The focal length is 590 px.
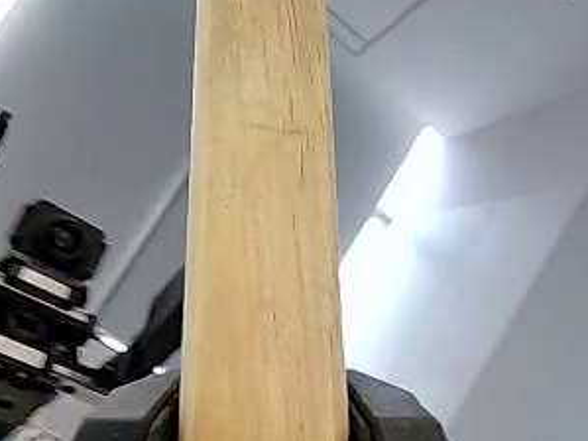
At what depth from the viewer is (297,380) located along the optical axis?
78 millimetres

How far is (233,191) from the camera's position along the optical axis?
9.4cm

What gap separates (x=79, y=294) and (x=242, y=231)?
180mm

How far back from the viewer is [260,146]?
9.9 centimetres

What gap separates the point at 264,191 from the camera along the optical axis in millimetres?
95

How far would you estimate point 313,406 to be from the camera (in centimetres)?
7.6

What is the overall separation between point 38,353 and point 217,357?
16.8 cm

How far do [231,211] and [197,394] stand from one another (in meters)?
0.03

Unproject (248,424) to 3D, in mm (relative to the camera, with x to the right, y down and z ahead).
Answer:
(-6, 26, 74)

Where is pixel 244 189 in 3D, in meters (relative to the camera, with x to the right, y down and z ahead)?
(-0.008, -0.004, 0.094)

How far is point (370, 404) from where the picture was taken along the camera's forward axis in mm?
79

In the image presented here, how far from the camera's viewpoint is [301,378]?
78mm

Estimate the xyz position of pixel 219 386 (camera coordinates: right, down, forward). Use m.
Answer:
(-0.010, 0.022, 0.076)

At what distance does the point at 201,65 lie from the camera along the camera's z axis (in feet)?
0.36

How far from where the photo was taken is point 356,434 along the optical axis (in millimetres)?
77
